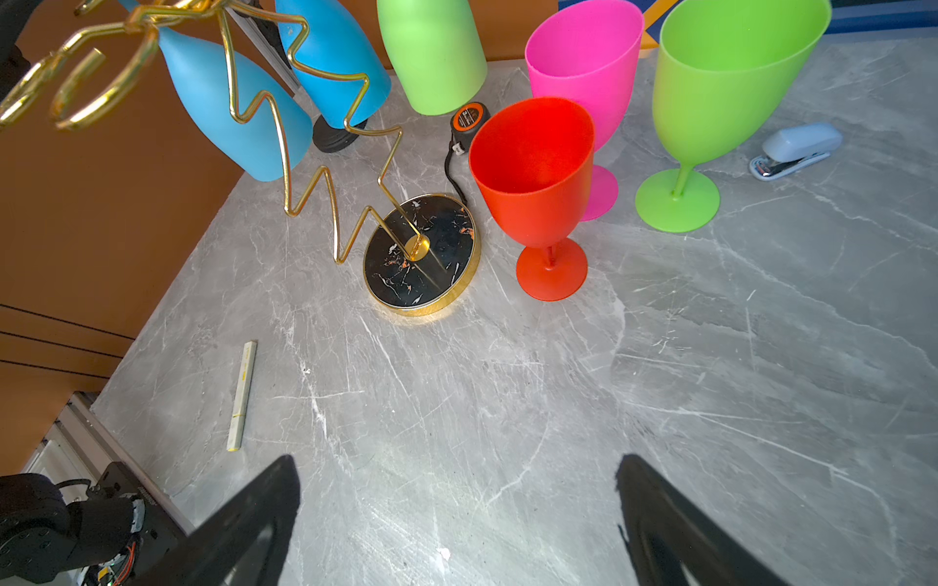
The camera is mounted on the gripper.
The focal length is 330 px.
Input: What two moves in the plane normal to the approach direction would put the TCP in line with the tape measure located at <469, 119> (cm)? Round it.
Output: right by 1 cm, up by 8 cm
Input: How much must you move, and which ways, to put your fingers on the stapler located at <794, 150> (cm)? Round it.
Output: right by 29 cm, up by 6 cm, forward by 25 cm
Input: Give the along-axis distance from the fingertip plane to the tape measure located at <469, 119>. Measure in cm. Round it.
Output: 43 cm
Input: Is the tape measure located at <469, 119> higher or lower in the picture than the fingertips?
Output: higher
